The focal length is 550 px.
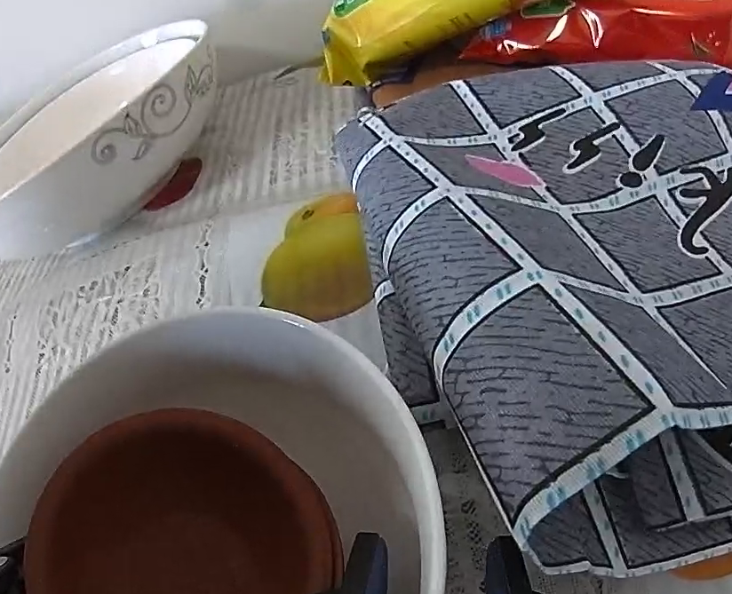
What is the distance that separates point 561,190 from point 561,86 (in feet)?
0.17

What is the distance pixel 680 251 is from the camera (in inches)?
5.79

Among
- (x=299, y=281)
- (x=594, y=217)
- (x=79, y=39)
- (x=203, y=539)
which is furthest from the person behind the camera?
(x=79, y=39)

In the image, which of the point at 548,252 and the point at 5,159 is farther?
the point at 5,159

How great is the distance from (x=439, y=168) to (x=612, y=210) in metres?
0.06

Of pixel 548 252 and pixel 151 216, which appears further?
pixel 151 216

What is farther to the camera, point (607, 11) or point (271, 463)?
point (607, 11)

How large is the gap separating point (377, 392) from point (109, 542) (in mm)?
74

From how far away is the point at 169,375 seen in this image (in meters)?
0.14

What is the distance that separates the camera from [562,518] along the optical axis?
0.10 metres

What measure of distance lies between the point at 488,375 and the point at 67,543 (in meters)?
0.10

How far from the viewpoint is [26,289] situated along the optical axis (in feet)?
0.95

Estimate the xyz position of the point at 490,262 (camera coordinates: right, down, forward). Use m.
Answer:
(0.027, -0.008, 0.118)

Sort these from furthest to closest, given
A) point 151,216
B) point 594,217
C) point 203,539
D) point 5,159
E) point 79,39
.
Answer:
1. point 79,39
2. point 5,159
3. point 151,216
4. point 594,217
5. point 203,539

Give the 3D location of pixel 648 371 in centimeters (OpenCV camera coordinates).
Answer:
(5.0, 1.2, 8.7)

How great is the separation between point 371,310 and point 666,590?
0.14 m

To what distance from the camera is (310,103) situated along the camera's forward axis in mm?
330

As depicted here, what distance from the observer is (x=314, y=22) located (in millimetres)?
385

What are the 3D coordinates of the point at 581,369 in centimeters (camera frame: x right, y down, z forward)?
(3.8, 1.2, 9.1)

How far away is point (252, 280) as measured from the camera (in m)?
0.23

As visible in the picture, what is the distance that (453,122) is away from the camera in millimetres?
194

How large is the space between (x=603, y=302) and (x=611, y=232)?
5.4 cm

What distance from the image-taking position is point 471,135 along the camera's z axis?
190 millimetres
